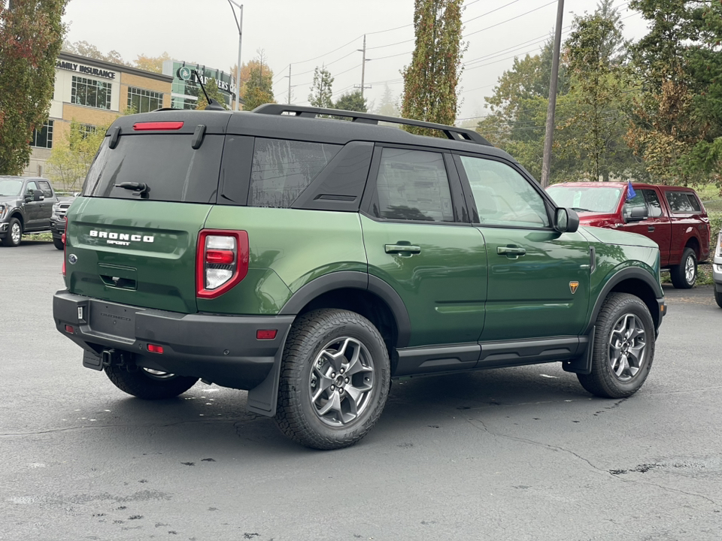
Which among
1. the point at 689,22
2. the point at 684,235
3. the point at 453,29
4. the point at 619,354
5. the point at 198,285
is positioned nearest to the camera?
the point at 198,285

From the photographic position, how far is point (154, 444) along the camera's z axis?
5.35 m

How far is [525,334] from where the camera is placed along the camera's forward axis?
20.9ft

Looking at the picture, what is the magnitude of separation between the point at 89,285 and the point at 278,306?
1.35 metres

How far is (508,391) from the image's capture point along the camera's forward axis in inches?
289

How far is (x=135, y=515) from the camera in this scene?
412cm

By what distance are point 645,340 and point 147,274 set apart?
4.27m

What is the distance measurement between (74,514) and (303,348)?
5.17 feet

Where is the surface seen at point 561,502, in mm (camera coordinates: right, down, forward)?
(1038, 1202, 4520)

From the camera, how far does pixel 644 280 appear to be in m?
7.26

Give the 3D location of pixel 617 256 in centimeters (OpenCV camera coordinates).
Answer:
(206, -11, 698)

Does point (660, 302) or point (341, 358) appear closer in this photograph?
point (341, 358)

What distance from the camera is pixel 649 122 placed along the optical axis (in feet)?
86.1

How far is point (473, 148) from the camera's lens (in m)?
6.25

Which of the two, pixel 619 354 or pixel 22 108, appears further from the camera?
pixel 22 108

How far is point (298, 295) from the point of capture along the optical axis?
505cm

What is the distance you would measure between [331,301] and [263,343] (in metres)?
0.75

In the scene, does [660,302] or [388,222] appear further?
[660,302]

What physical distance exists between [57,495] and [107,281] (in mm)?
1478

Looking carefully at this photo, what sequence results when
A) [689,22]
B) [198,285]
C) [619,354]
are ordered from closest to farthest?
[198,285] → [619,354] → [689,22]

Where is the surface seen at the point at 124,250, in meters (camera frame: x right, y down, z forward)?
(-1.42, -0.12, 5.23)

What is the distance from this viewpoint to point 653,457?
17.8ft

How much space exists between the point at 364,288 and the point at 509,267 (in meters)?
1.32
